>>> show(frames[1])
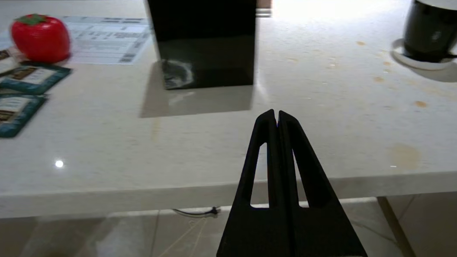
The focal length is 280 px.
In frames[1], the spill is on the right.
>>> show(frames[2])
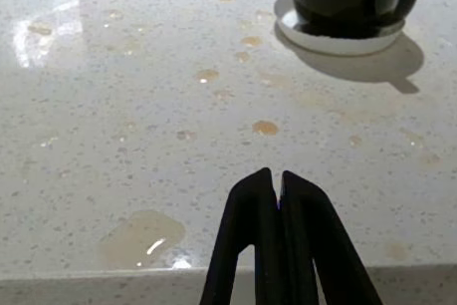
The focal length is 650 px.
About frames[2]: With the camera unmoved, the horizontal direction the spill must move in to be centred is right.
